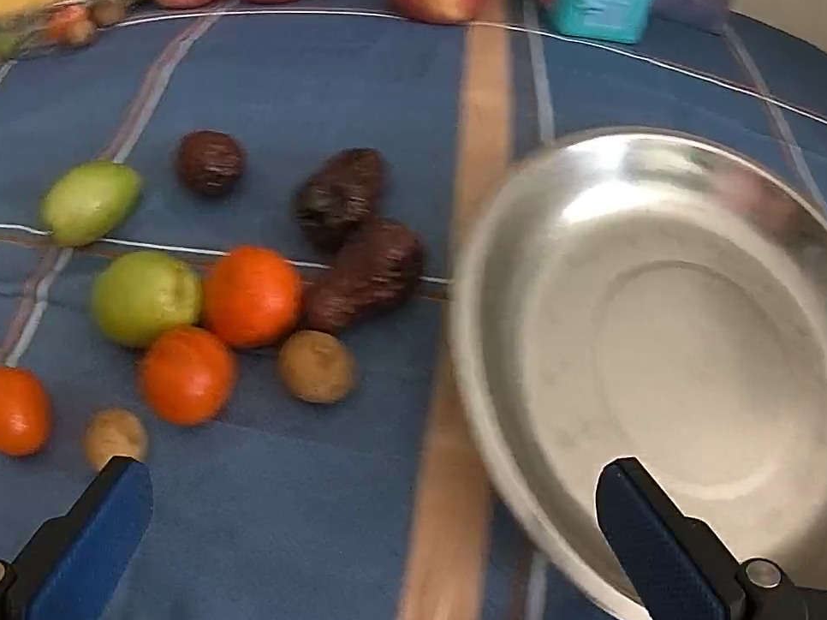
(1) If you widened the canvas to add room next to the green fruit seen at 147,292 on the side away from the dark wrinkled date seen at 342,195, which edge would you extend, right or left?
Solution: left
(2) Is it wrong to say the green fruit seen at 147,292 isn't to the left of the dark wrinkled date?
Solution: yes
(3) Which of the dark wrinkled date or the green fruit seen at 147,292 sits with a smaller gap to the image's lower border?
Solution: the green fruit
